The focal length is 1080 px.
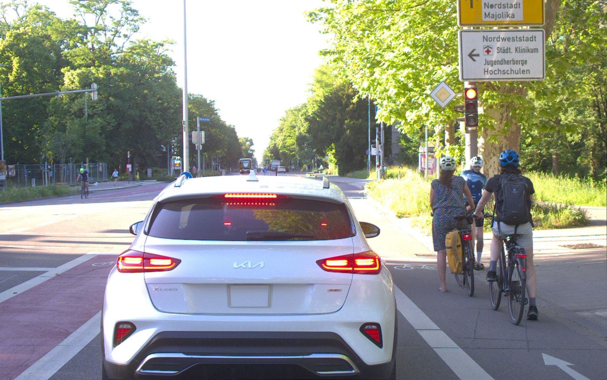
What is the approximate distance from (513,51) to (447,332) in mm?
12765

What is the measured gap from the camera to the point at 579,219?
24.9 meters

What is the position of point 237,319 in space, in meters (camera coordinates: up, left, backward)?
(-0.74, 0.36, -6.08)

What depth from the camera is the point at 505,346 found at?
9656 millimetres

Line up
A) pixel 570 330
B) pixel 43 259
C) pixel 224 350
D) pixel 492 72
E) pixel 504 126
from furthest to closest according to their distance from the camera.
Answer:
pixel 504 126, pixel 492 72, pixel 43 259, pixel 570 330, pixel 224 350

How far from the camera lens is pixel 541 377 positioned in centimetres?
823

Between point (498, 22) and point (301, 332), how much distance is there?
1713 centimetres

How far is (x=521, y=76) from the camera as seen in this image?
73.0 feet

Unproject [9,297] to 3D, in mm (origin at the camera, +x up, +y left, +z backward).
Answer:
(-1314, 3480, -12927)

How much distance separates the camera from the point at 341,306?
617 centimetres

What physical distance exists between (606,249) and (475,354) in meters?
9.70

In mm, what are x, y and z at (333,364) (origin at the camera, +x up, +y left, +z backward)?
(-993, -179, -6073)

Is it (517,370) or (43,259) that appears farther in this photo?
(43,259)

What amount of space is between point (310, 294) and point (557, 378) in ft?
9.58

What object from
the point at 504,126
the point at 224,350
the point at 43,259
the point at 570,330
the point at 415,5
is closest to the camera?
the point at 224,350

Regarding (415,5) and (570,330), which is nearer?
(570,330)

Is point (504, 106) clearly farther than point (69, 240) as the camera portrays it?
Yes

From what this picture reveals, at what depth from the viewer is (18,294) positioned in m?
13.2

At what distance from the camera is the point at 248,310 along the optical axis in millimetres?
6043

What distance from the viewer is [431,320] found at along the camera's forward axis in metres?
11.2

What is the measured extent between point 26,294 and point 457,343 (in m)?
5.92

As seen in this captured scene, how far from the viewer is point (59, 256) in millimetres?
18752

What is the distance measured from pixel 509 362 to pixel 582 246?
37.0 ft
